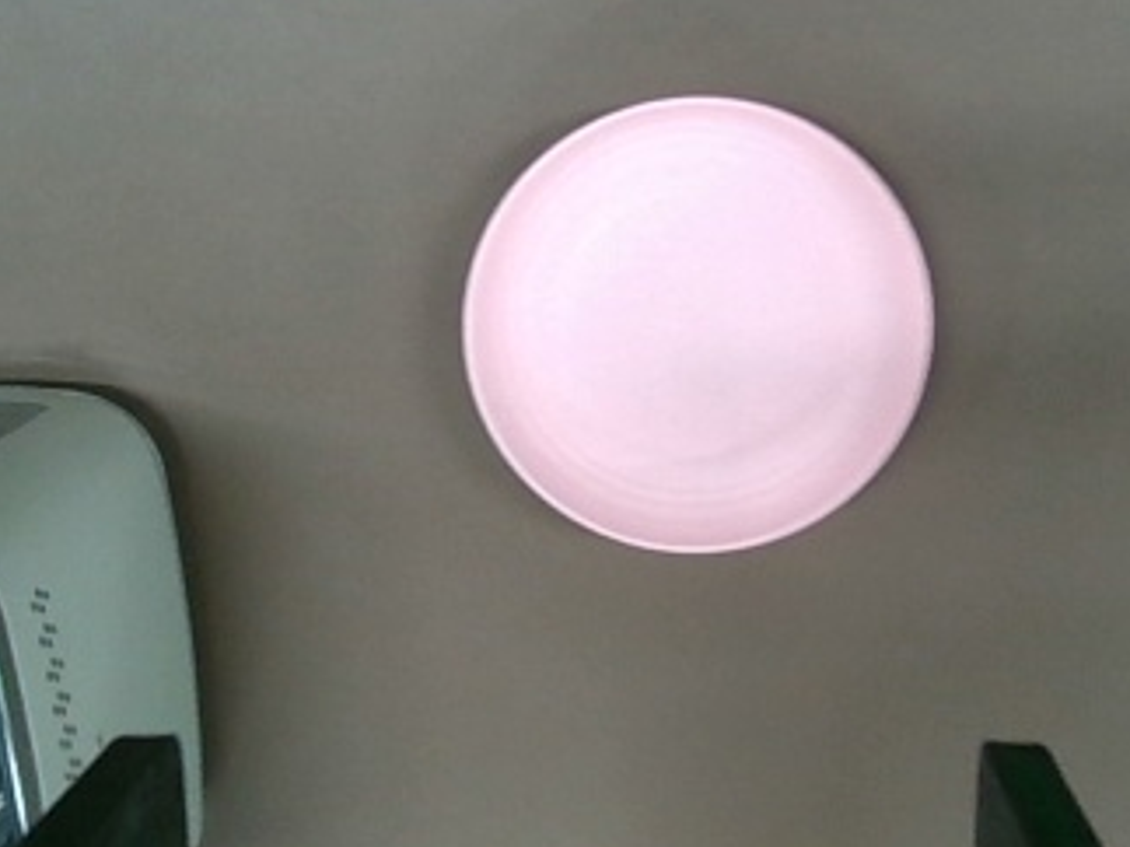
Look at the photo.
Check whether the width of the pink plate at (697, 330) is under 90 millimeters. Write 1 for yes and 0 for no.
0
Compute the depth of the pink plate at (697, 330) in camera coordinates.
60.1 centimeters
